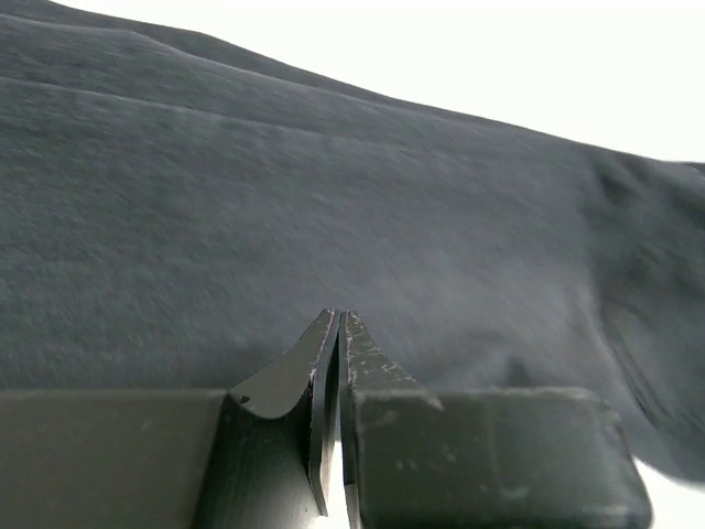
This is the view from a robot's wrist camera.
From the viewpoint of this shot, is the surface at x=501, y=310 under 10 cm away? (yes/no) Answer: no
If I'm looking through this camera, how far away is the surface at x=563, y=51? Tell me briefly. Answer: 26.1 cm or so.
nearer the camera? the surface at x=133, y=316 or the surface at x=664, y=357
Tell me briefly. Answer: The surface at x=133, y=316 is nearer the lens.
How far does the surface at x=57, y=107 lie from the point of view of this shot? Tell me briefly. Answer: I'd say 18.1 cm.
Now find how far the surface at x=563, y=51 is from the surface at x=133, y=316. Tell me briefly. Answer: I'd say 27.9 cm.
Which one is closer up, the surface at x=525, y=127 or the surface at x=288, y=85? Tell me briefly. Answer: The nearer one is the surface at x=288, y=85.
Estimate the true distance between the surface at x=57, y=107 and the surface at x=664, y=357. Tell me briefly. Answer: I get 35.1 cm.
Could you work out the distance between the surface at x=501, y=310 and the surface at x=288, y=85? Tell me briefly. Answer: Approximately 15.8 cm.
